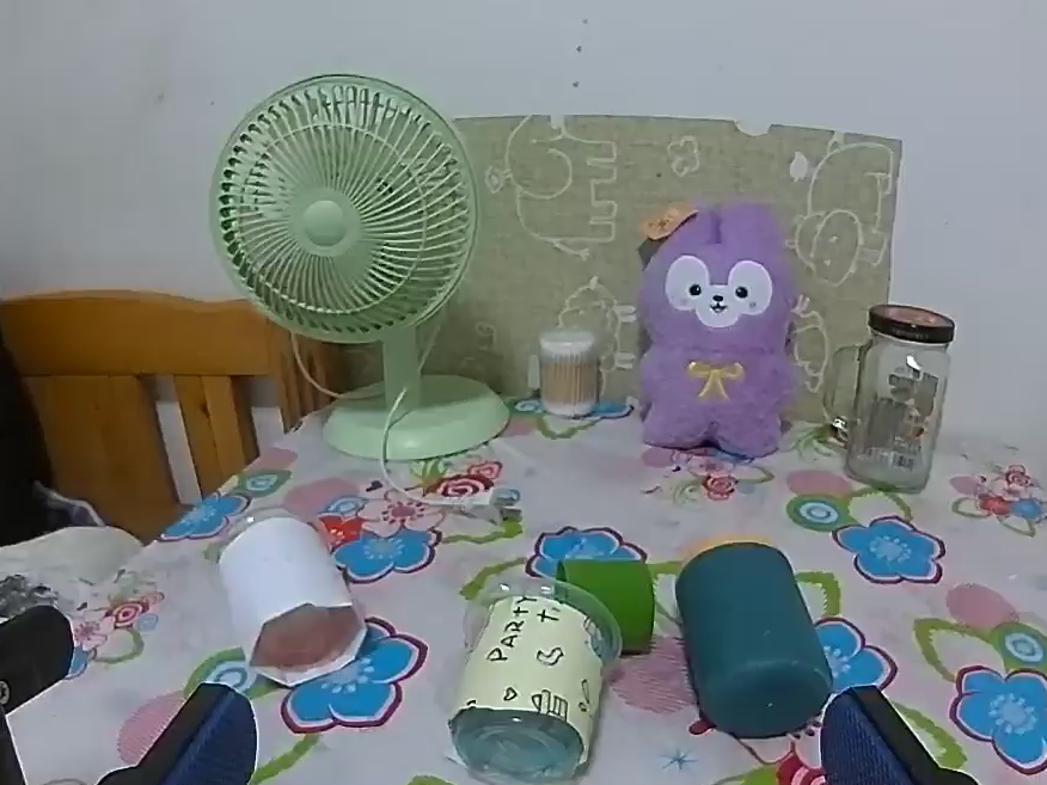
Q: Which way, left or right, should you tell someone standing behind the camera and facing the same way to turn so the purple plush is straight ahead? Answer in JSON.
A: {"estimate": "right"}
Q: In the camera's view, should the gripper head left or right to get from the green fan to the purple plush? Answer in JSON.
A: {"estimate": "right"}
Q: After a horizontal flip of this frame, like a selfie preview, where would the green fan appear: right or left? Answer in JSON.
A: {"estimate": "right"}
